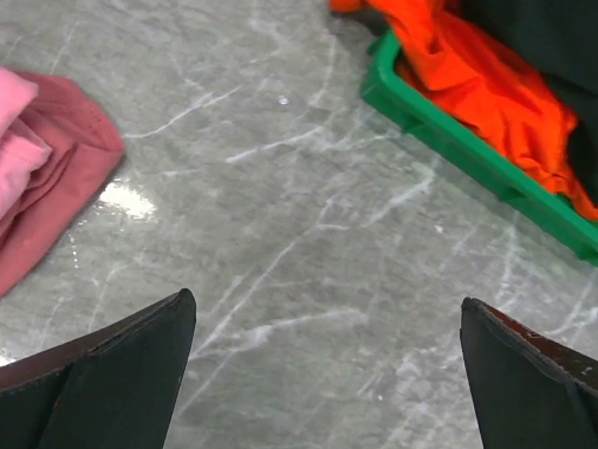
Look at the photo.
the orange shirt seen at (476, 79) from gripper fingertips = 286 millimetres.
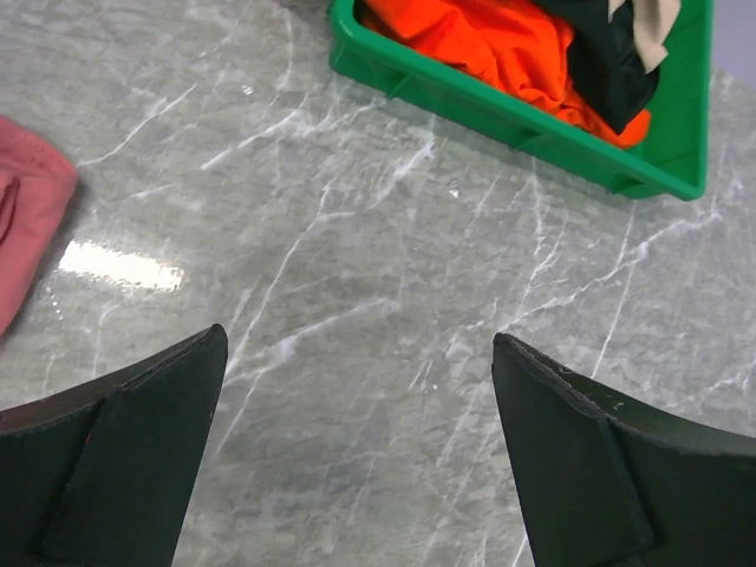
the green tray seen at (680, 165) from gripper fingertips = 438 millimetres.
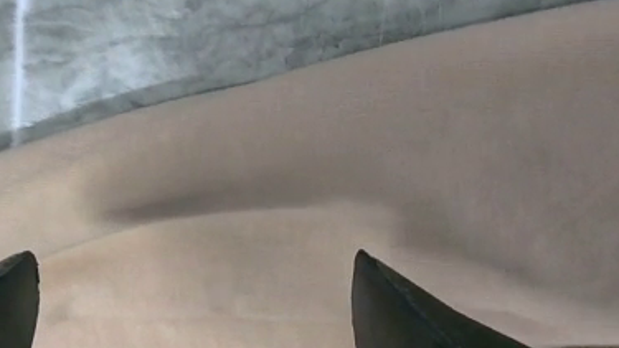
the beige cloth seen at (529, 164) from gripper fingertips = 82 millimetres.
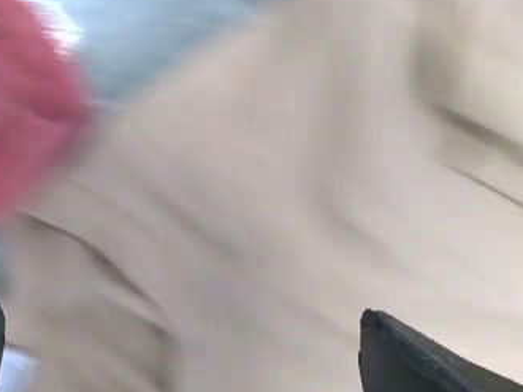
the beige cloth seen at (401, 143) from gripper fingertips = 156 millimetres.
